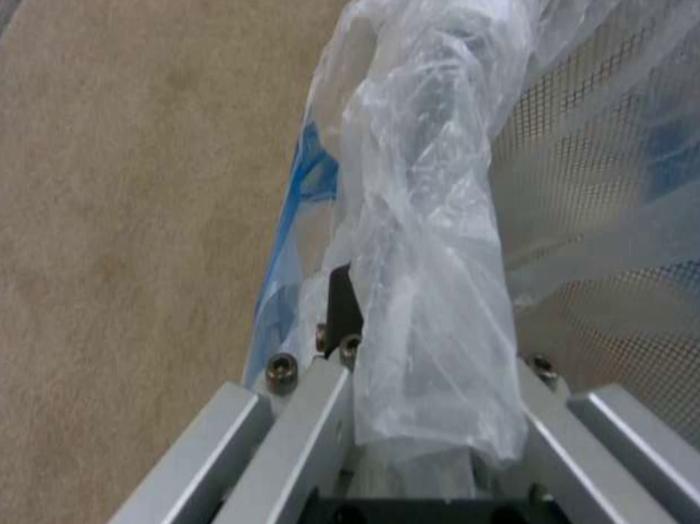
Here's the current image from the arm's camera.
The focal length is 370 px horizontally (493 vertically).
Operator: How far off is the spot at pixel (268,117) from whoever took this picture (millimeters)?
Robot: 535 millimeters.
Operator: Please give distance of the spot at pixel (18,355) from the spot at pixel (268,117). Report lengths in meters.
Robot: 0.39 meters.
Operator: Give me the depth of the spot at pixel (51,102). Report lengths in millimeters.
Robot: 521 millimeters.
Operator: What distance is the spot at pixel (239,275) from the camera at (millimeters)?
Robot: 477 millimeters.
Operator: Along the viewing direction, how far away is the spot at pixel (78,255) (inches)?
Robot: 19 inches.
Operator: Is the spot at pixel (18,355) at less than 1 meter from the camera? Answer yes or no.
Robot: Yes.
